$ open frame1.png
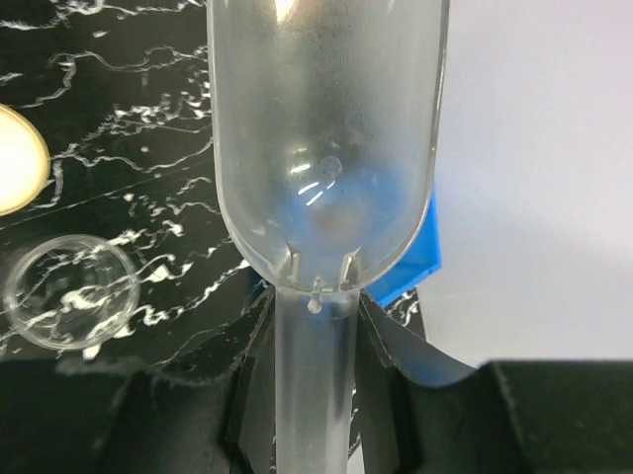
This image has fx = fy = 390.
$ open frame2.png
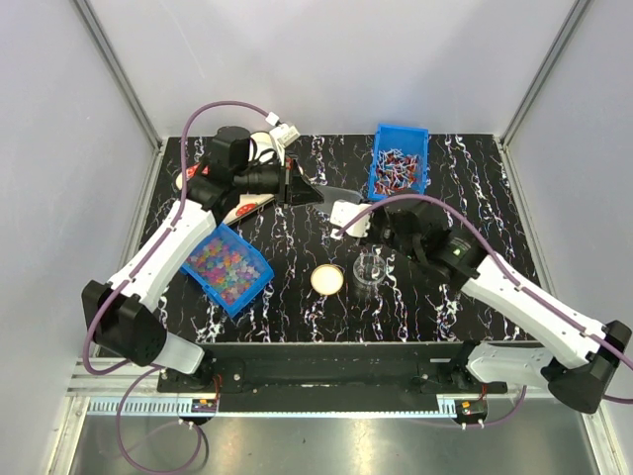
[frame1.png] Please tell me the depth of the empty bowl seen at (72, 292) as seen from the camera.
33 cm.
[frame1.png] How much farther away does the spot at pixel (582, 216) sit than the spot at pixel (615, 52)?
9 cm.
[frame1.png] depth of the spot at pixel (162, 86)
38 cm.
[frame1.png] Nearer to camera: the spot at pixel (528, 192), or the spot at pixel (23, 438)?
The spot at pixel (23, 438).
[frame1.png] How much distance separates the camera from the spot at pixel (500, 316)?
67 cm.
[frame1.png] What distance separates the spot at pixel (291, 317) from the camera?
12 cm.
